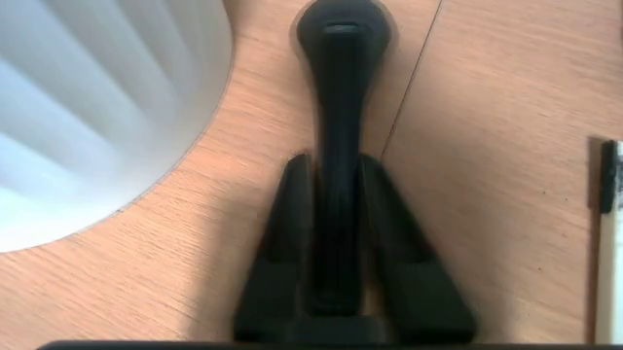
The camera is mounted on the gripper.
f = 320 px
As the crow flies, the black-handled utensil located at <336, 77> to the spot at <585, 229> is 11.5 centimetres.
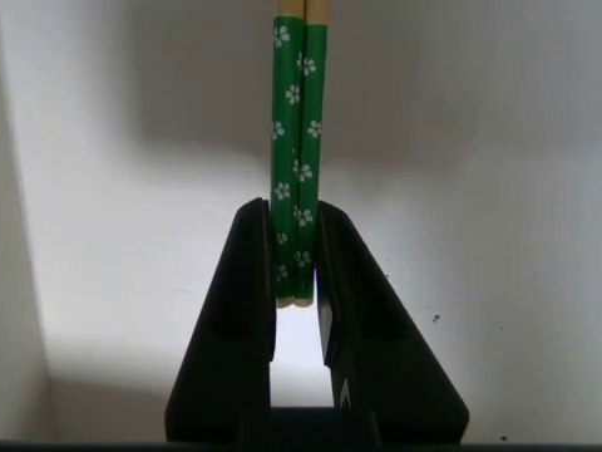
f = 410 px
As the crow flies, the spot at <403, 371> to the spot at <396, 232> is 8.3 centimetres.
